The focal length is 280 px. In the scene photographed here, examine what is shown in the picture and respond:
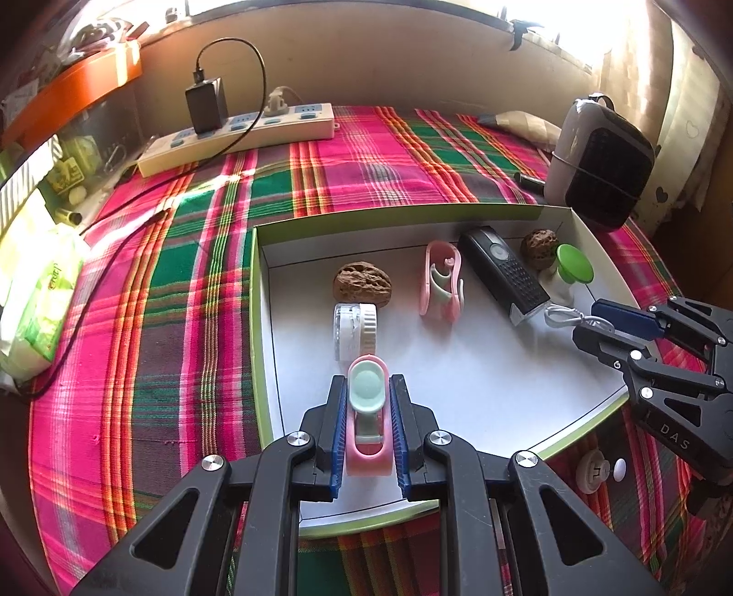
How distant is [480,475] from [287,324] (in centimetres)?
11.8

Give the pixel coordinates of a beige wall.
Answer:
[390,60]

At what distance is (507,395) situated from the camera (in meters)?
0.133

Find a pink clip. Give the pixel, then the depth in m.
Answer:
[367, 426], 0.102 m

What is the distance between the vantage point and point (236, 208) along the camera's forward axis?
0.660ft

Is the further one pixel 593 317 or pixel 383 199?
pixel 383 199

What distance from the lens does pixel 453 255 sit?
0.159m

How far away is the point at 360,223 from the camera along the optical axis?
15.6 cm

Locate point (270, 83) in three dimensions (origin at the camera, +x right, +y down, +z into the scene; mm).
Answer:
(-161, -382, 337)

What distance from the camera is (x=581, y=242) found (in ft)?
0.574

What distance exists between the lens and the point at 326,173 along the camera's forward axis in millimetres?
229

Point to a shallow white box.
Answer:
[458, 380]

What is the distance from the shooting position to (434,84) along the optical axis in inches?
14.79

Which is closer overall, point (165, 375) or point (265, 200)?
point (165, 375)

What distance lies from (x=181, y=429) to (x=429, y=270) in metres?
0.158

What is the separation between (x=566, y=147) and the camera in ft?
0.585

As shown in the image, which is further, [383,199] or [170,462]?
[383,199]

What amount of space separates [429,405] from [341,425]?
0.188 ft

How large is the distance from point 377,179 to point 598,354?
0.218 metres

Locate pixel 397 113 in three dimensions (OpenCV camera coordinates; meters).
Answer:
(0.048, -0.299, 0.347)
